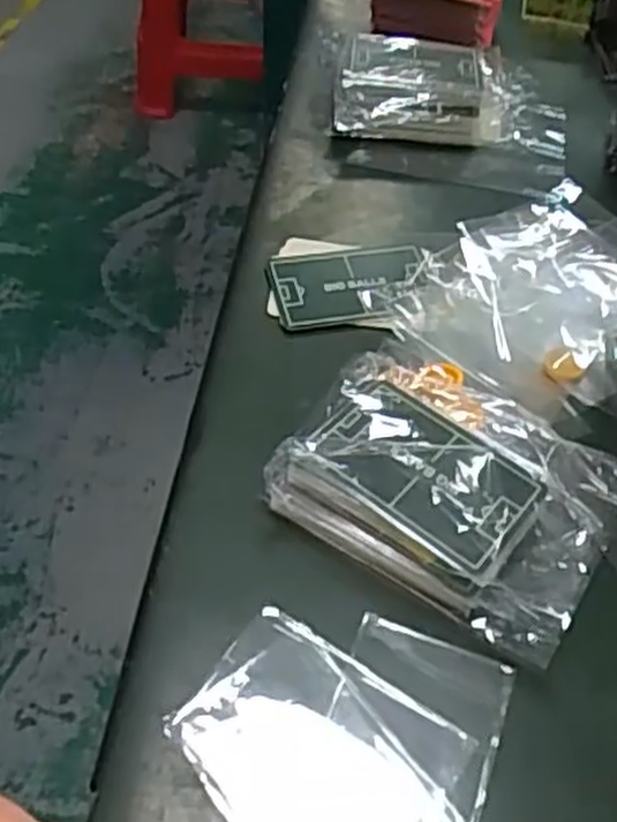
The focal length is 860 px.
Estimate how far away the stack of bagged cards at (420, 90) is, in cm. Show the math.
Endpoints: (334, 84), (509, 97)
Actual span: about 11.2 cm
Apparent span = sqrt((509 - 334)^2 + (97 - 84)^2) = 175 px
Depth = focal length * actual span / apparent span = 860 * 11.2 / 175 = 55.0 cm
